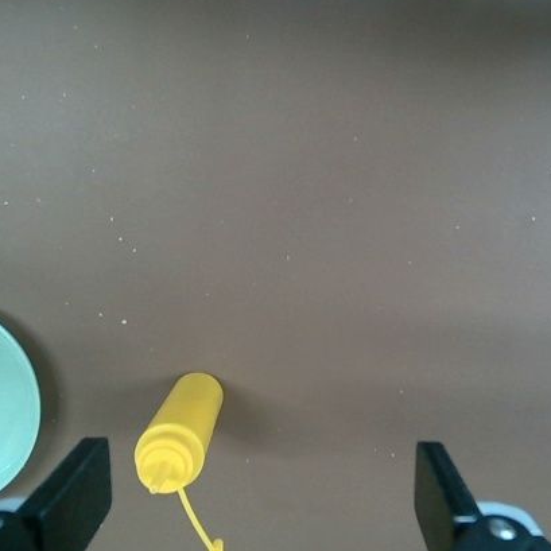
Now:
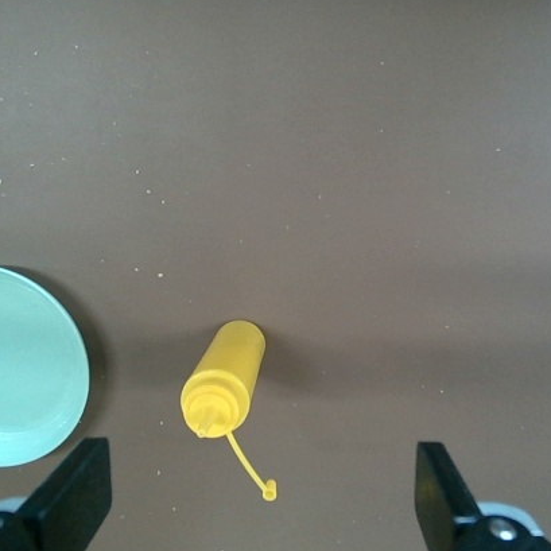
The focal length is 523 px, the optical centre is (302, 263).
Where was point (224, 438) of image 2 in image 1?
[175, 494]
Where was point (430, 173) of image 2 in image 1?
[394, 243]
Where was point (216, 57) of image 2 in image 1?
[199, 118]
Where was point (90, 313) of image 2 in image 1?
[48, 355]
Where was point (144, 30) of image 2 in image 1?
[133, 86]
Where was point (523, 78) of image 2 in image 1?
[483, 164]
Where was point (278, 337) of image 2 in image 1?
[236, 391]
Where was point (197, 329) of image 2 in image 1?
[156, 378]
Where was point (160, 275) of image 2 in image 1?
[124, 322]
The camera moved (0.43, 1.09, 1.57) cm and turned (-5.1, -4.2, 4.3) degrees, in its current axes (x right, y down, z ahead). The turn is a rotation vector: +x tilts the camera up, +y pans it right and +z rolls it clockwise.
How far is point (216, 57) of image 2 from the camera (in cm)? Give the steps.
Match in image 1: (199, 118)
Lens distortion: small
Corrected for the turn = (199, 118) rotated by (5.1, 4.2, -4.3) degrees = (224, 76)
Disparity in y = 76 - 57 = 19 px
Pixels from centre = 76 - 263 = -187 px
Depth = (focal length · move down - pixels from centre · move ahead) / disparity = (523 · 1.09 - (-187) · 1.57) / 19 = (570.07 - (-293.59)) / 19 = 863.66 / 19 = 45.5 cm
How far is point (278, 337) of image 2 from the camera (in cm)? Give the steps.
Match in image 1: (236, 391)
Lens distortion: small
Corrected for the turn = (236, 391) rotated by (5.1, 4.2, -4.3) degrees = (283, 345)
Disparity in y = 345 - 337 = 8 px, too small to triangulate
Depth ≈ 48.8 cm
